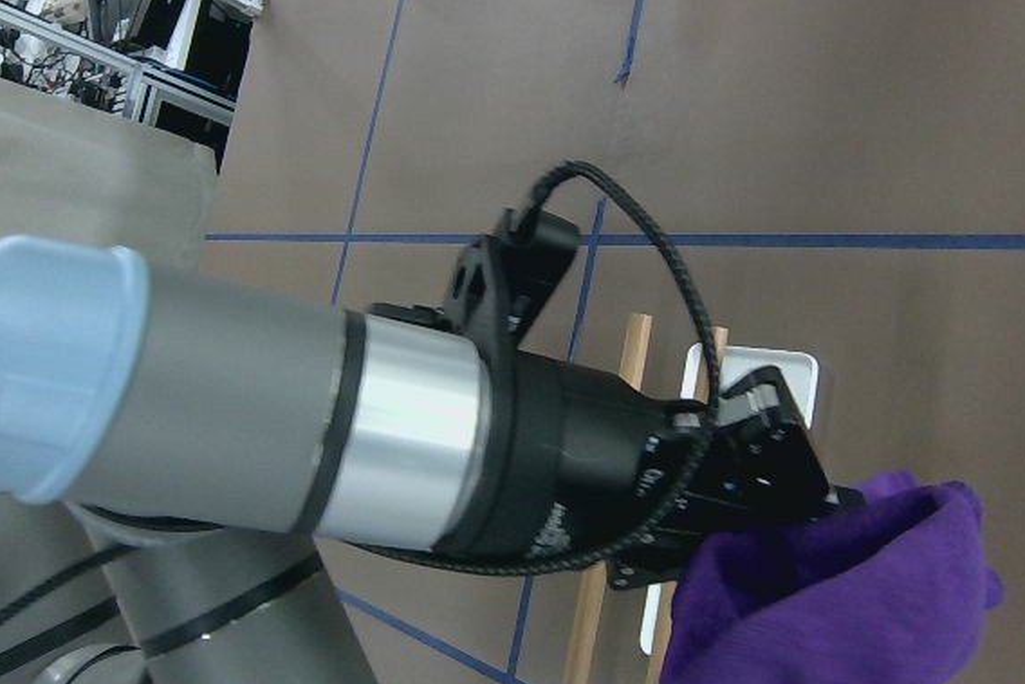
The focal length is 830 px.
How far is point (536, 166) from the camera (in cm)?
85.2
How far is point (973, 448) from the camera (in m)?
0.527
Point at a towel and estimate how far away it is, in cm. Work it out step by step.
Position in the image: (834, 628)
Edges: (672, 610), (989, 610)
Span in pixels = 989 - 672 = 317 px
True span ≈ 12.8 cm
Distance from the camera = focal length × true span / span in pixels = 830 × 12.8 / 317 = 33.5 cm
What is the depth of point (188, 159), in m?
1.881
